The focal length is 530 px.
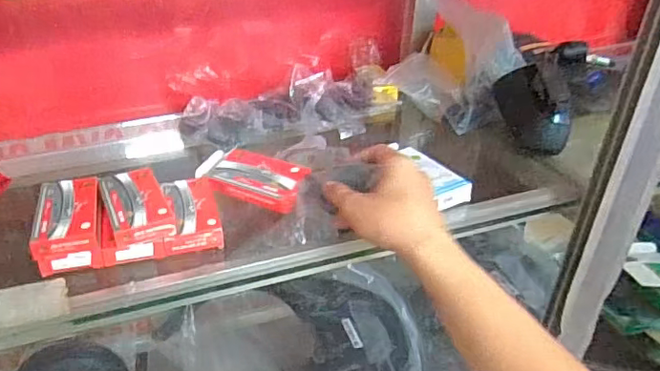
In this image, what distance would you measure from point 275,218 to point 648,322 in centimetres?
59.9

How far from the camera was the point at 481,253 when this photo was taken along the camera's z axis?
939 mm

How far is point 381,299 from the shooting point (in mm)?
834

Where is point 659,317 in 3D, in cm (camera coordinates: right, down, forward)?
(49.6, 20.1, 92.3)

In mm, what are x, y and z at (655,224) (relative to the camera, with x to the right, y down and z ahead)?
(626, 75, 1170)

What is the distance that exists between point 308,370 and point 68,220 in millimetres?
406

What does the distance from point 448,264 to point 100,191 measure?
0.330 m

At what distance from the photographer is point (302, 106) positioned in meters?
0.737

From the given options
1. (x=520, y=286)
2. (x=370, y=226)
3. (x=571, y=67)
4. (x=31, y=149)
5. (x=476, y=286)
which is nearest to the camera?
(x=476, y=286)

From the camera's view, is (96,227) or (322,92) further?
(322,92)

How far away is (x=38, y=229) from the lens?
0.448m

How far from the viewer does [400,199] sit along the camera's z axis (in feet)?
1.470

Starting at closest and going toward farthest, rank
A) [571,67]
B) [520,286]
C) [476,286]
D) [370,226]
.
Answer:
1. [476,286]
2. [370,226]
3. [571,67]
4. [520,286]

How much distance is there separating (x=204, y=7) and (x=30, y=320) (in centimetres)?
60.7

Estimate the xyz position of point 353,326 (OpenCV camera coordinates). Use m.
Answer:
(0.030, 0.203, 0.792)

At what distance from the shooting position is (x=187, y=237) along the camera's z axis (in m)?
0.487

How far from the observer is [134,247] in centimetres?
47.2

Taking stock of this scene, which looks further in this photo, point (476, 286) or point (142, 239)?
point (142, 239)

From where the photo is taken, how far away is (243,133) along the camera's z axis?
2.189 ft

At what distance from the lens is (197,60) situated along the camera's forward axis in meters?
0.896

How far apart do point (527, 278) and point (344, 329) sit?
0.324m

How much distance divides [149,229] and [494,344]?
11.38 inches

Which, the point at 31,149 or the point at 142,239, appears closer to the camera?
the point at 142,239
